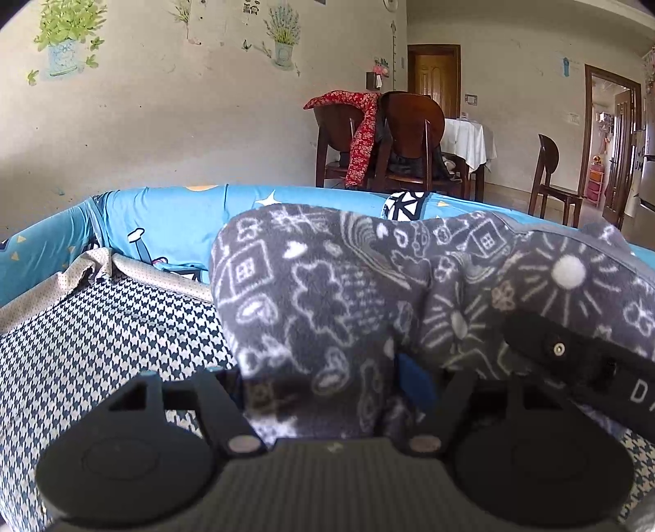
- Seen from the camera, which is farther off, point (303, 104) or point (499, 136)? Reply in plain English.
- Point (499, 136), I'd say.
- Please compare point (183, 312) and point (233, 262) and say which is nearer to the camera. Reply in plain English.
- I'd say point (233, 262).
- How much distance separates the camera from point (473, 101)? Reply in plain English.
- Point (473, 101) sits about 3149 millimetres away.
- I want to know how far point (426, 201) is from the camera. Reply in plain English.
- Its depth is about 402 millimetres.
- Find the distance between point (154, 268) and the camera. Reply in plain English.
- It's about 527 millimetres away.
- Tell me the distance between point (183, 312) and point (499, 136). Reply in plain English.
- Straight line: 4018 millimetres.
